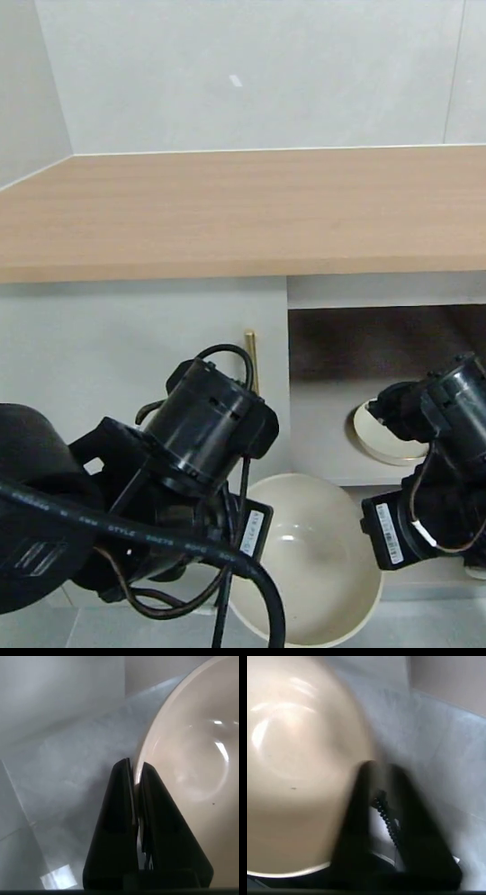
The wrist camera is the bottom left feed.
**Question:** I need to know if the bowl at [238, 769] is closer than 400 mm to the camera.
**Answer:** Yes

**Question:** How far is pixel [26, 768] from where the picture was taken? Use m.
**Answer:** 0.684 m

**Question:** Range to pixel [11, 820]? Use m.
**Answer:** 0.640 m

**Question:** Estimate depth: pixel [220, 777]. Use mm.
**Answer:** 165 mm

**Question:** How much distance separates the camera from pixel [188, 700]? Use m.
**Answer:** 0.132 m

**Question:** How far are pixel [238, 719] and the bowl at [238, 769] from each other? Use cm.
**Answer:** 3.7 cm

